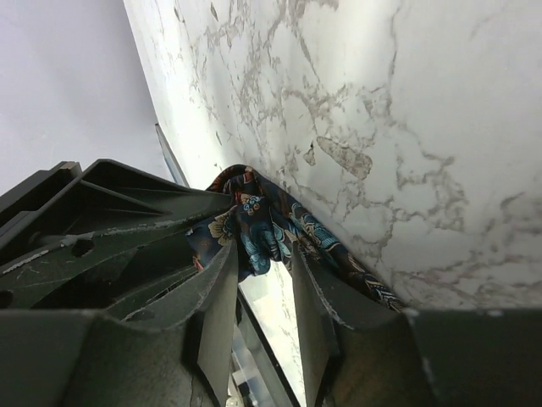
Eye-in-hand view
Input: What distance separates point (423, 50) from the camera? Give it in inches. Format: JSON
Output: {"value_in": 2.5}
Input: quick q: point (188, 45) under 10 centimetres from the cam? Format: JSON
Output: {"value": false}
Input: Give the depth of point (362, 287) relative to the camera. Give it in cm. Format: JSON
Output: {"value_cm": 10.9}
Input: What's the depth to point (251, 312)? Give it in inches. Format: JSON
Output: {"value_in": 15.7}
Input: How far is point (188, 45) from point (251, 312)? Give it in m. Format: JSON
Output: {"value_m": 0.298}
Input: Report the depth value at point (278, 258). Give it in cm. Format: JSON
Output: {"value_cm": 17.9}
